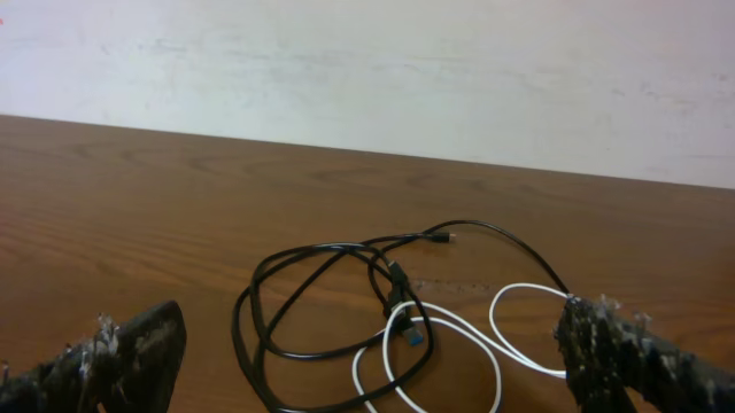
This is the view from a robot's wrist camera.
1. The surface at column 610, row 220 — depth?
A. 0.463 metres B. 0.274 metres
A
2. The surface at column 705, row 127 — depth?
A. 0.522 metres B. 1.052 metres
A
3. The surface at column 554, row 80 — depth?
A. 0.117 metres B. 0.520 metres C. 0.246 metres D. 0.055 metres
B
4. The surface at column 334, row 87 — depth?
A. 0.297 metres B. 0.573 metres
B
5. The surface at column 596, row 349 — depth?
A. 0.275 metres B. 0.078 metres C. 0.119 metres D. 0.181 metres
B
